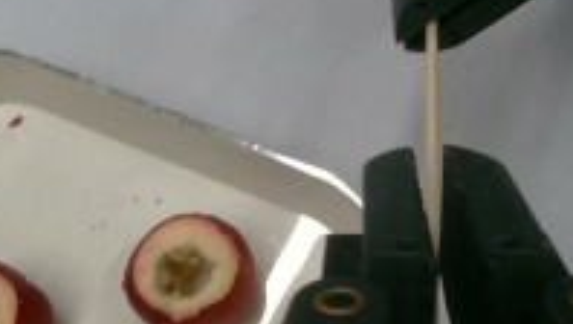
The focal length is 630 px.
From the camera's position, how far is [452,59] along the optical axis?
19.6cm

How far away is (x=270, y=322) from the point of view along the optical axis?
16.4cm

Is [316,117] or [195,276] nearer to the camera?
[195,276]

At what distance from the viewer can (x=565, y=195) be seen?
0.567 feet

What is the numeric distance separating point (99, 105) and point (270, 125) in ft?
0.159

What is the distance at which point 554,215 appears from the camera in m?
0.171

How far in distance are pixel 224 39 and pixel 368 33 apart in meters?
0.047

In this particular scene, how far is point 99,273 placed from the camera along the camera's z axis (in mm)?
175

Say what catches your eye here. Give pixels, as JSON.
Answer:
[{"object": "thin wooden skewer", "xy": [432, 91]}]

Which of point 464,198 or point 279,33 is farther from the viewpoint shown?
point 279,33

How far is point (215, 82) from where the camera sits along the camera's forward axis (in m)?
0.201

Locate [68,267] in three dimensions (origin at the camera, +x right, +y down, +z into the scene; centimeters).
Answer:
(-5.8, 2.8, 17.7)

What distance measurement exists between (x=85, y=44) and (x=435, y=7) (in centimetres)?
12.3

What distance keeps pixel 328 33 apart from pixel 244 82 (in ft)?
0.105

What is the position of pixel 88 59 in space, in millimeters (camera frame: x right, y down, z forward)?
(-62, -33, 210)

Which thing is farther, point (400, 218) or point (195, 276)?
point (195, 276)

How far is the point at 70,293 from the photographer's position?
17.3 cm

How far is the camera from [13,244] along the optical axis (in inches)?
7.12
